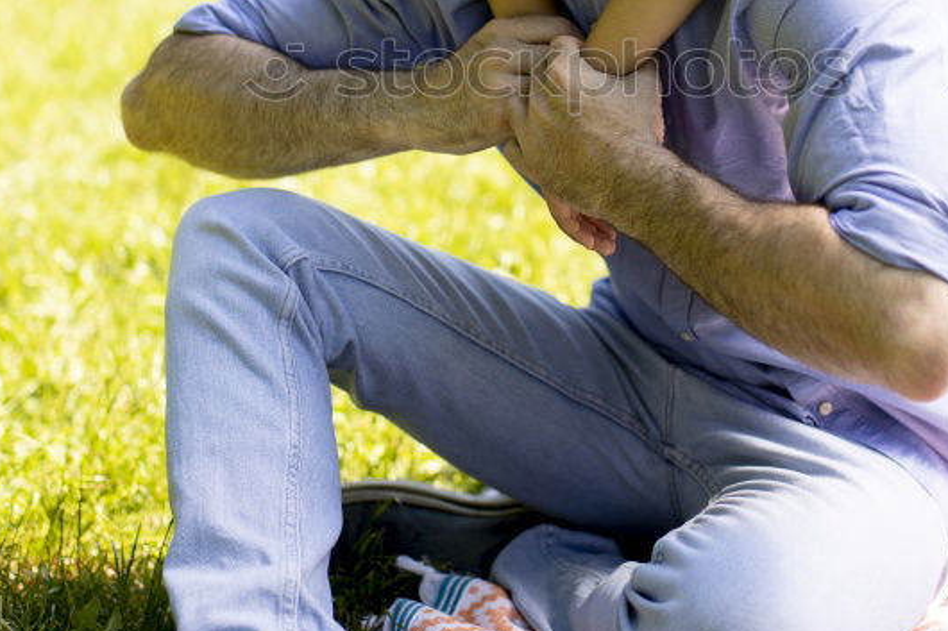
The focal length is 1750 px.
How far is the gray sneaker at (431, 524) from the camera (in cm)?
304.1
